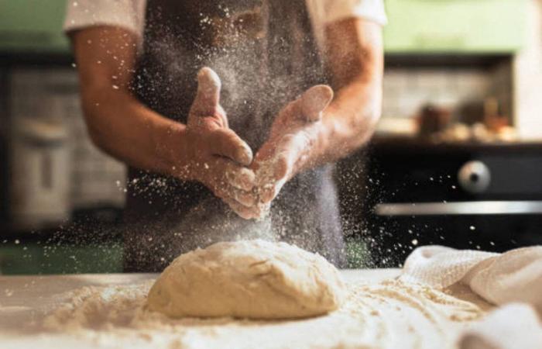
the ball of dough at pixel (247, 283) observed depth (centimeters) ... 113.3
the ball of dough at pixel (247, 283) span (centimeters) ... 24.0
